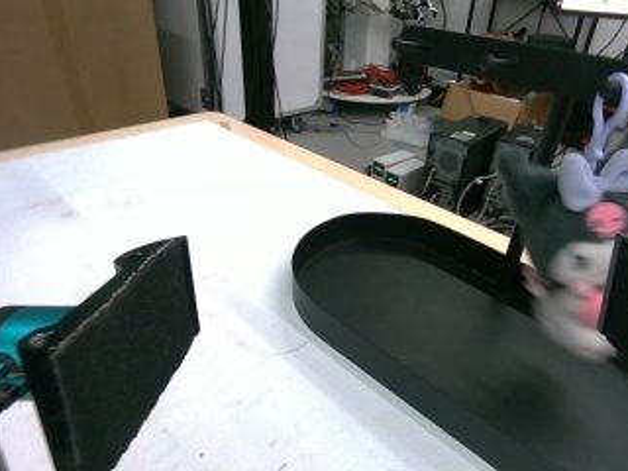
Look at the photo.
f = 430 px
Of pixel (293, 177) and pixel (281, 328), the more distant from the viewpoint is pixel (293, 177).
The z-distance from the camera to pixel (468, 132) is 1.597 m.
Seen from the camera, pixel (572, 285) lies at a depth of 0.233 m.
The depth of pixel (558, 42) is 2.388 m.
